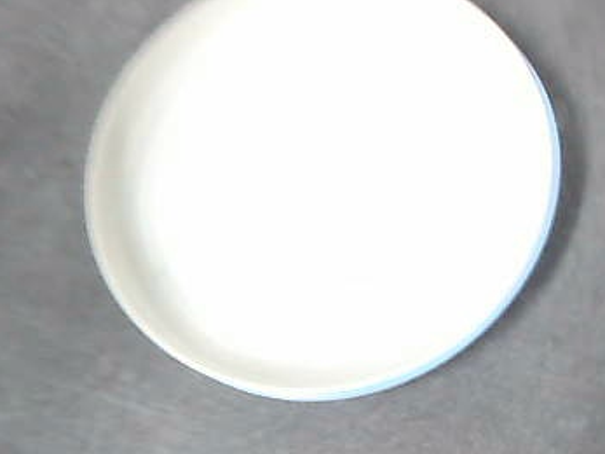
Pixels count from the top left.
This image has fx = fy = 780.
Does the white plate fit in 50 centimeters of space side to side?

yep

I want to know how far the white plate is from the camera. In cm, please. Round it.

37 centimeters

